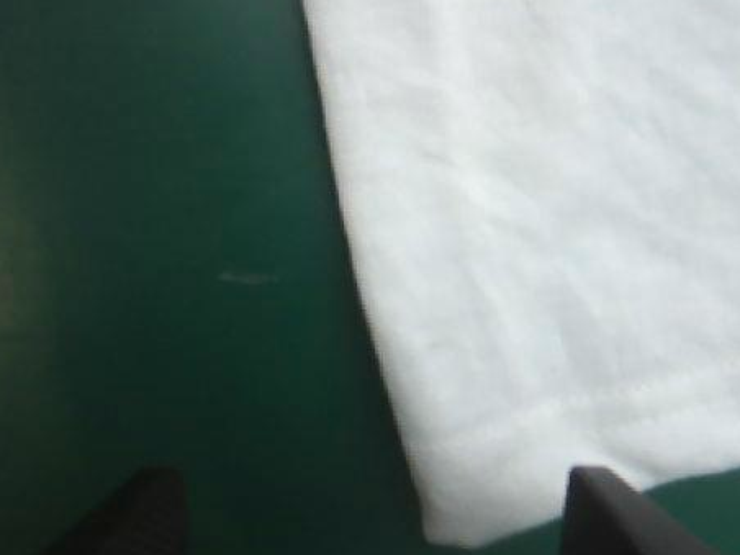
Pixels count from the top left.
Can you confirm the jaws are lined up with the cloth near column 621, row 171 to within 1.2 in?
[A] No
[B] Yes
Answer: [A] No
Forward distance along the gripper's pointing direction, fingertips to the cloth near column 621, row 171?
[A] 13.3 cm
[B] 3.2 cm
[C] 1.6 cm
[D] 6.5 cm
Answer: [B] 3.2 cm
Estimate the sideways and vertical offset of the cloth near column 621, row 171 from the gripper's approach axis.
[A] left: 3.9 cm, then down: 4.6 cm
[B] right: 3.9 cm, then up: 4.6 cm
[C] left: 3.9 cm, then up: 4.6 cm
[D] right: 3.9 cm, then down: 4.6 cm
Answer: [B] right: 3.9 cm, then up: 4.6 cm
